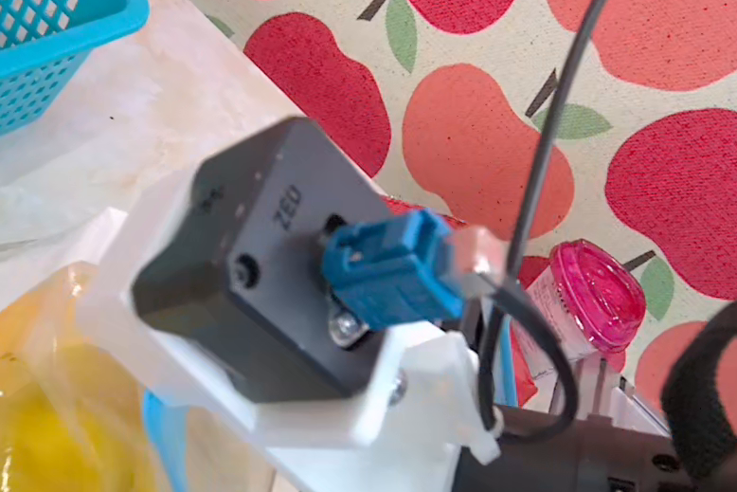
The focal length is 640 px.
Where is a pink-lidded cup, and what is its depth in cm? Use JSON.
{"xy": [589, 296], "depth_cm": 51.5}
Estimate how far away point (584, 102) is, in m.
0.572
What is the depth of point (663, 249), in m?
0.607
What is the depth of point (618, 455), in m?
0.133
